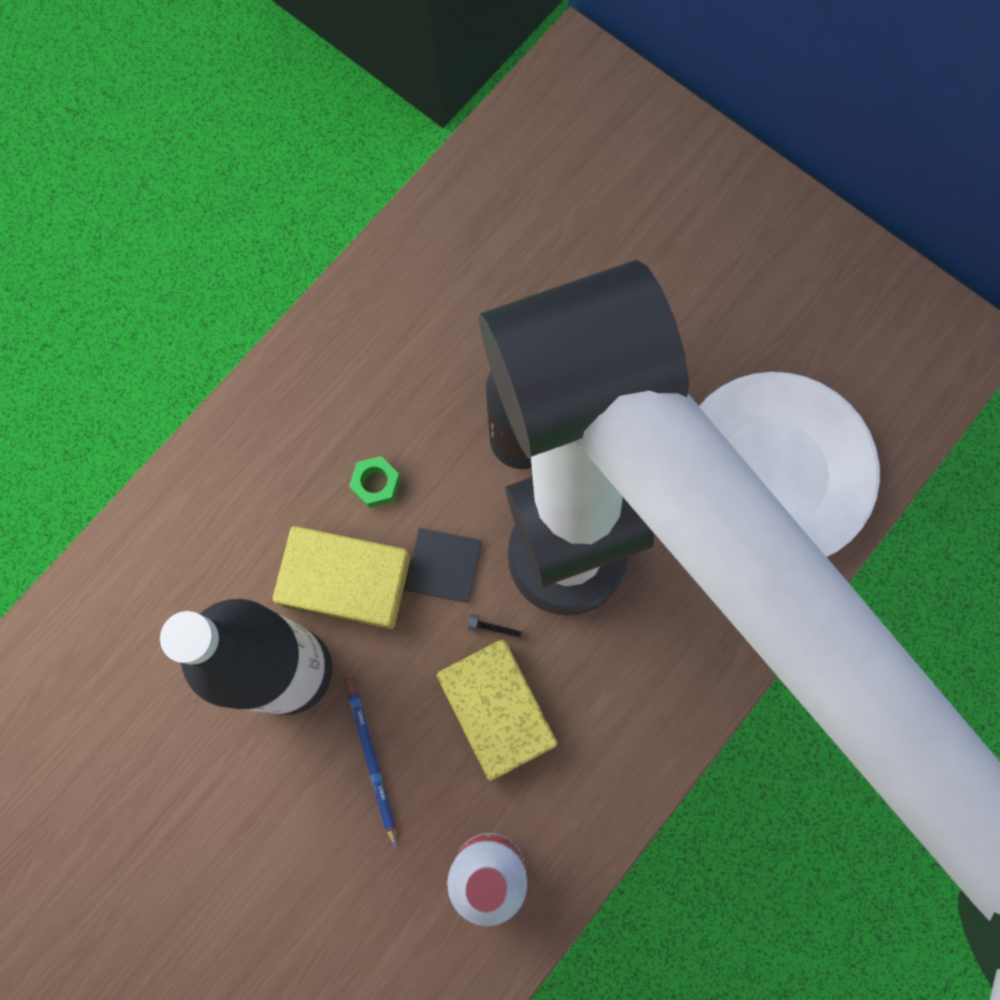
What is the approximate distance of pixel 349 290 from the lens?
39.55 inches

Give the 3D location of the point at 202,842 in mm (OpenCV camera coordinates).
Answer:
(-250, 288, 895)

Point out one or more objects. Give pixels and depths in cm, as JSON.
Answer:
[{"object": "pen", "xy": [370, 758], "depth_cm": 90.0}]

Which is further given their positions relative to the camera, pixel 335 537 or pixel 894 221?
pixel 894 221

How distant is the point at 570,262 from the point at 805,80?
0.258m

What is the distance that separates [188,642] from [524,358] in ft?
0.905

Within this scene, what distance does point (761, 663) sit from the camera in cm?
92.3

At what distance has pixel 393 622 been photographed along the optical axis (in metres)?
0.913

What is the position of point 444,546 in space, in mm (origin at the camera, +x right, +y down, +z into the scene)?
(-49, 41, 943)

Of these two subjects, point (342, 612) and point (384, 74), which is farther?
point (384, 74)

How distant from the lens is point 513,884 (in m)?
0.791

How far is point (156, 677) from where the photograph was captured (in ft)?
3.039

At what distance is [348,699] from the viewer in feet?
3.019

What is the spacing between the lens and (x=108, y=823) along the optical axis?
0.900m

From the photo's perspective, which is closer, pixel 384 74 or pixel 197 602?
pixel 197 602

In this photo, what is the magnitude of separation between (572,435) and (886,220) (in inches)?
24.78

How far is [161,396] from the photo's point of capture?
5.639ft

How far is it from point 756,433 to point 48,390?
4.036 feet
